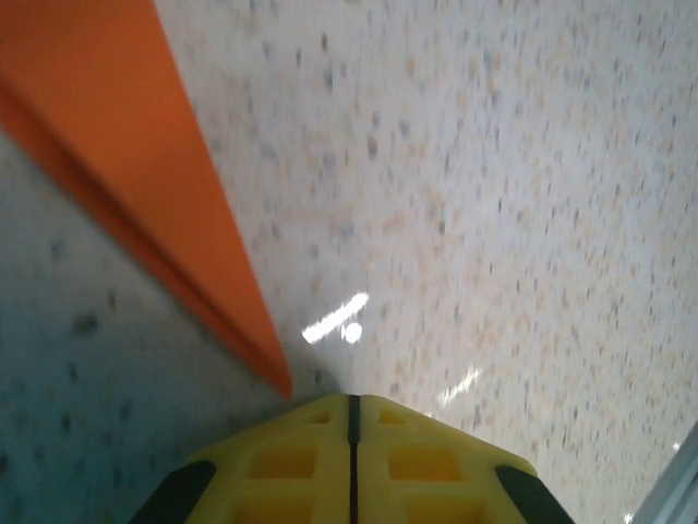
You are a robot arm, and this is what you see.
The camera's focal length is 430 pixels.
Do the fingers need to come up or go down in the wrist cam's view to aim at the paper located at (131,163)?
[1] up
[2] down
-> 1
In the photo, does the paper located at (131,163) appear to the left of the hand?
[1] Yes
[2] No
-> 1
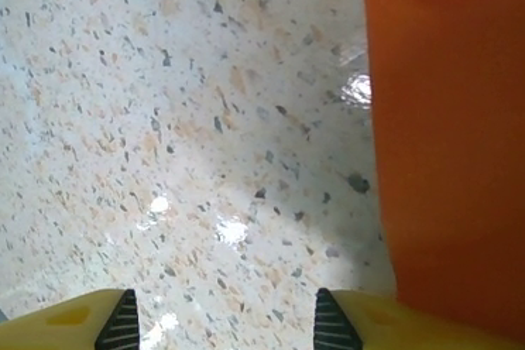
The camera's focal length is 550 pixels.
Do the fingers need to come up or go down in the wrist cam's view to aim at the paper plane?
[1] up
[2] down
-> 1
In the photo, does the paper plane appear to the left of the hand?
[1] Yes
[2] No
-> 2
